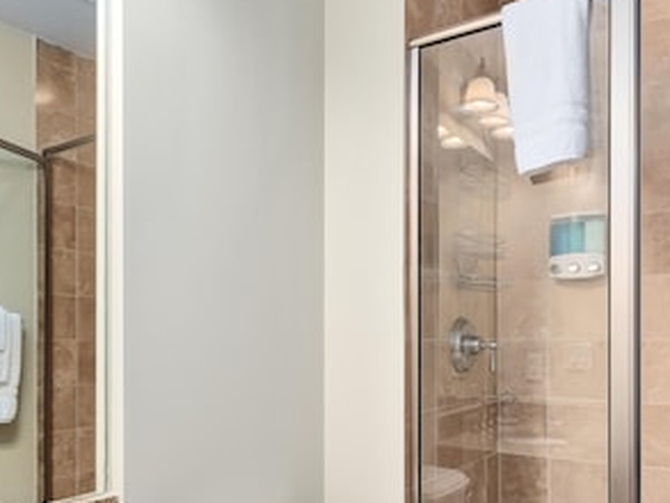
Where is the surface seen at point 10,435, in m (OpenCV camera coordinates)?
(-0.61, 0.34, 1.13)

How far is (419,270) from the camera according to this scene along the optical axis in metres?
1.91

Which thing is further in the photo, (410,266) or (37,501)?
(410,266)

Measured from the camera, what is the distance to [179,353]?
1.42 m

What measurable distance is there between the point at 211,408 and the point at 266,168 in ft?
2.13

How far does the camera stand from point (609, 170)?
1.75m

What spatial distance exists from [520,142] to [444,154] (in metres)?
0.29

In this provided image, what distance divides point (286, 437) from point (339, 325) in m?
0.38

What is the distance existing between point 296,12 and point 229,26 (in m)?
0.32

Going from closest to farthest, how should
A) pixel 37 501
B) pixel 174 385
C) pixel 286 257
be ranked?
pixel 37 501
pixel 174 385
pixel 286 257

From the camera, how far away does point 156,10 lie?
145 centimetres

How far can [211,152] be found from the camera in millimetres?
1571

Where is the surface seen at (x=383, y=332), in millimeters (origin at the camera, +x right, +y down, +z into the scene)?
(129, 239, 1876)

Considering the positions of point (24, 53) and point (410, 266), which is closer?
point (24, 53)

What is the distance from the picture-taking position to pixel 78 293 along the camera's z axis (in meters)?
1.27

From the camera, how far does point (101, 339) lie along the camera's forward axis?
4.22 feet

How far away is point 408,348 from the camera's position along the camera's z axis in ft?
6.06

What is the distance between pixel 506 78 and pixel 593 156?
11.8 inches

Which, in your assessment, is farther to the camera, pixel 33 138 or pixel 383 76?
pixel 383 76

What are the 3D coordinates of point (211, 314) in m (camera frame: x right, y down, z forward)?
(-0.30, 0.15, 1.52)

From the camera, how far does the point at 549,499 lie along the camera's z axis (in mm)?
2039

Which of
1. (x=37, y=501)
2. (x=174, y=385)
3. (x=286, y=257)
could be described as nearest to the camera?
(x=37, y=501)

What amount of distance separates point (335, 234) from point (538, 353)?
0.69 meters
